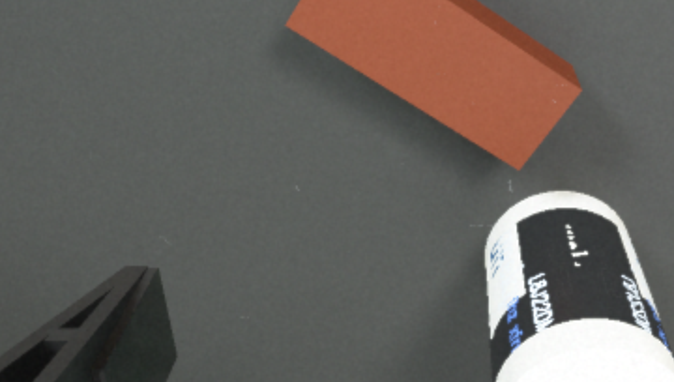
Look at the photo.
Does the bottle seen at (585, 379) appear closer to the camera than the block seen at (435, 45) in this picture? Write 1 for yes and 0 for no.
1
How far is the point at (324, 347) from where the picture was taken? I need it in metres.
0.40
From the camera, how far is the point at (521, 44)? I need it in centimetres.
30
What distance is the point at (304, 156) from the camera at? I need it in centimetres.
35
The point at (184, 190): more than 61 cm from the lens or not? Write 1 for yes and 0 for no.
0
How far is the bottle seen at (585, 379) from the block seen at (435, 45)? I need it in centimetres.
13
